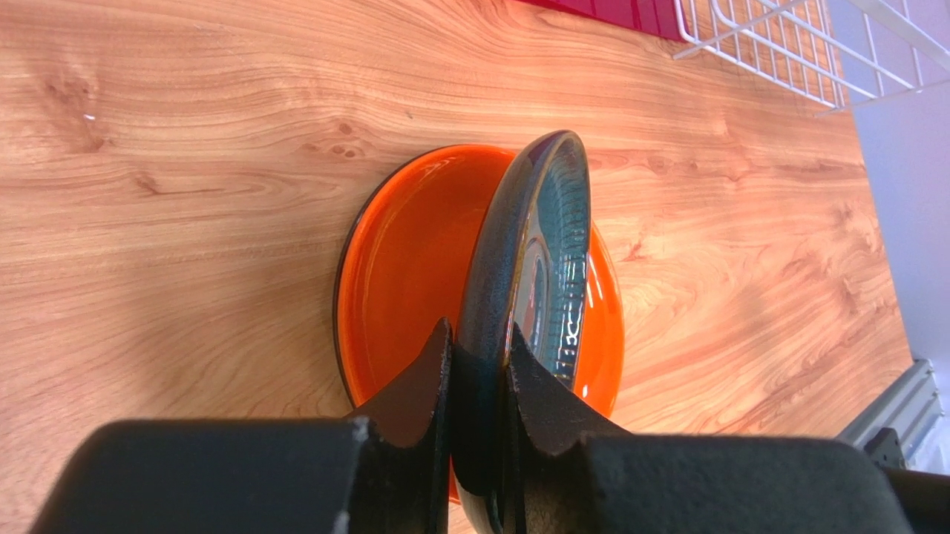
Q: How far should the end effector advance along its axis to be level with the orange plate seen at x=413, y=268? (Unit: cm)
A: ~4.7 centimeters
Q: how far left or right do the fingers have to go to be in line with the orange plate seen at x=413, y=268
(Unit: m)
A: Left: 0.028 meters
